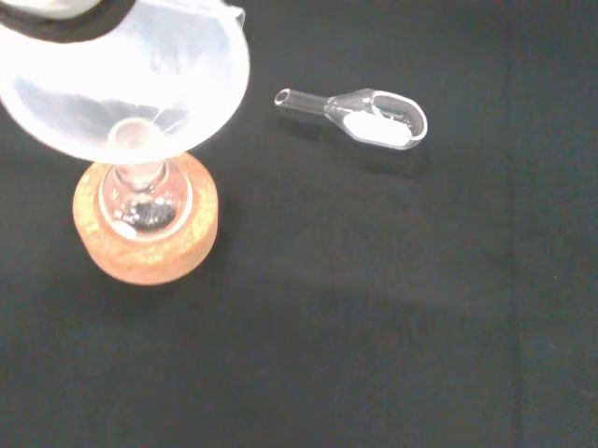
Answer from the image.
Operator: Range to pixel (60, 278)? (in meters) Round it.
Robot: 0.33 meters
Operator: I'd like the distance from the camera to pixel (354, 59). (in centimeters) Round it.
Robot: 43 centimeters
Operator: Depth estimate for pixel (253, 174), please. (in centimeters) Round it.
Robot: 38 centimeters
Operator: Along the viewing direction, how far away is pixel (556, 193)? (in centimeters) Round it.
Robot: 41 centimeters
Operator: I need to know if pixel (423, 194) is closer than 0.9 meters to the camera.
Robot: yes
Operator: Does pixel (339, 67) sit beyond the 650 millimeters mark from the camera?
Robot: no
